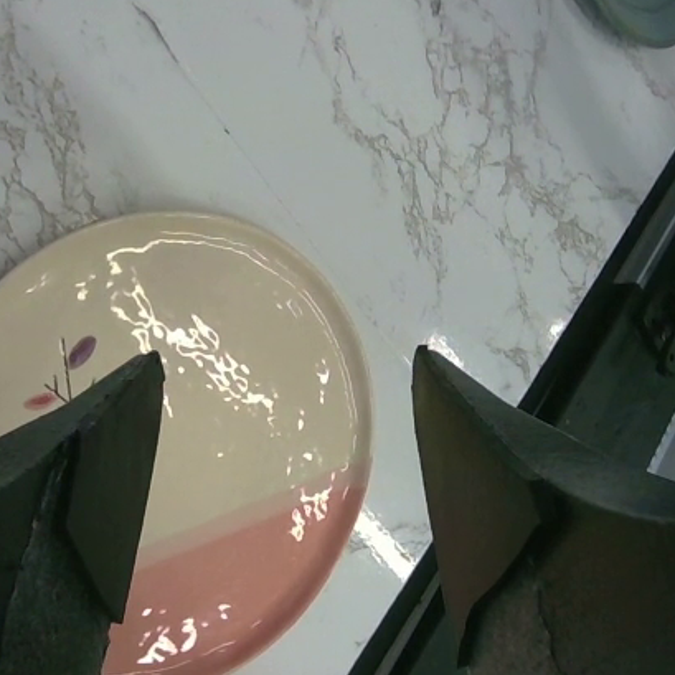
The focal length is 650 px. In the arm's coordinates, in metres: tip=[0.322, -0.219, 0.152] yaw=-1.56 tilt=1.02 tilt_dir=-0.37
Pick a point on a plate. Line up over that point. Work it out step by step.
Plate: pixel (200, 385)
Where the gripper would land: (113, 342)
Gap right in the picture: about 0.041 m
Gap up in the picture: about -0.021 m
Picture right, in the arm's axes = (cos(yaw), sin(yaw)) = (cos(-1.56), sin(-1.56)) = (0.011, -1.000)
Picture up, in the arm's axes = (-sin(yaw), cos(yaw)) = (1.000, 0.011)
Move = gap right * picture right + gap up * picture up = 0.041 * (0.011, -1.000) + (-0.021) * (1.000, 0.011) = (-0.021, -0.041) m
New position = tip + move = (0.322, -0.219) + (-0.021, -0.041) = (0.301, -0.260) m
Distance to move = sqrt((-0.021)^2 + (-0.041)^2) = 0.046 m
Lined up before the move (within 0.02 m)? 0.046 >= 0.02, so no
